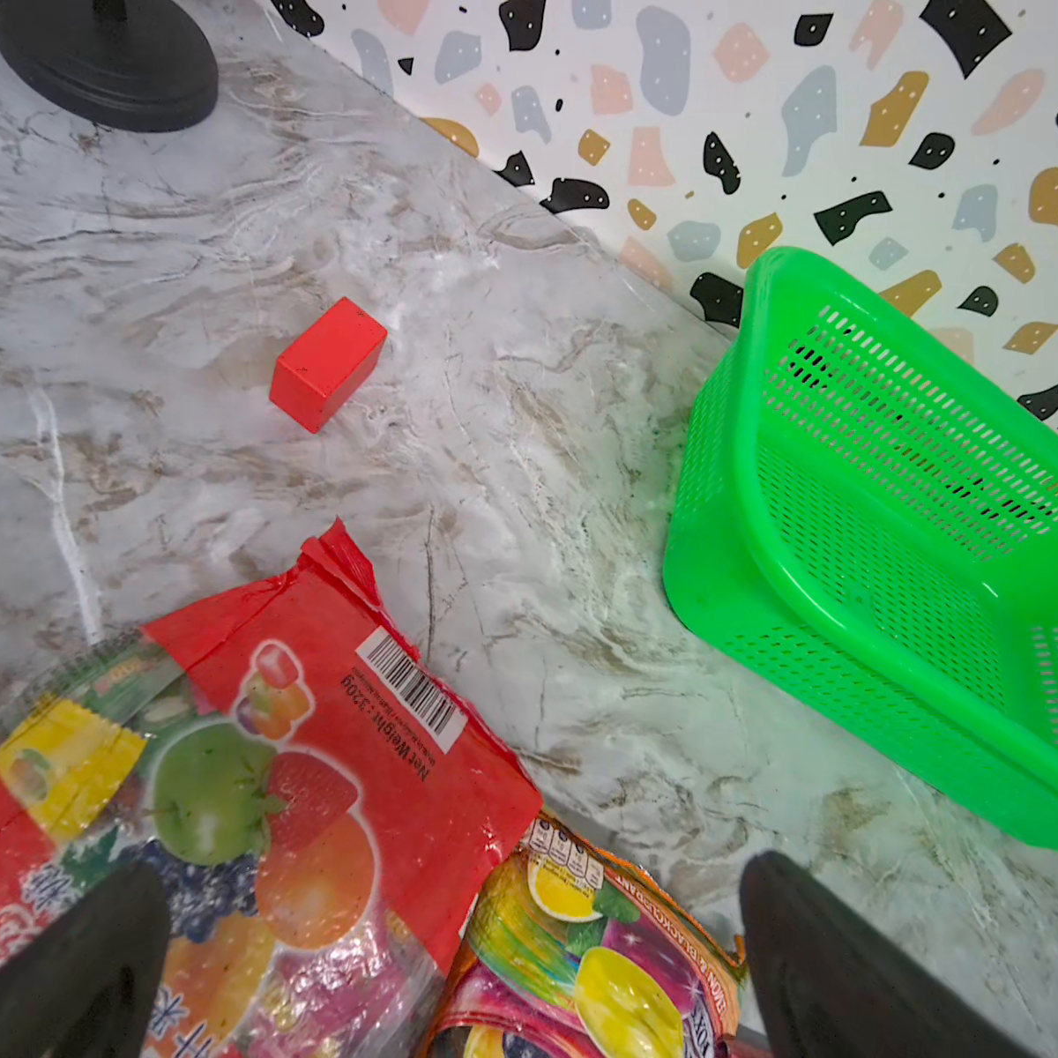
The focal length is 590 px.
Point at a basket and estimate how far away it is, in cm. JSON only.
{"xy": [912, 556], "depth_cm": 43.8}
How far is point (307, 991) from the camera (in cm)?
16.1
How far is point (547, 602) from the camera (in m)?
0.30
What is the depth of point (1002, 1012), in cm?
31.0
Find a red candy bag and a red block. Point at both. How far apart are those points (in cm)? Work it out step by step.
Red candy bag: pixel (253, 747), depth: about 17.6 cm
Red block: pixel (330, 361), depth: about 27.6 cm
Difference across the image: about 13.6 cm
Depth difference = 27.6 - 17.6 = 10.0 cm
Straight-line distance = sqrt(difference across the image^2 + depth difference^2) = sqrt(13.6^2 + 10.0^2) = 16.9 cm
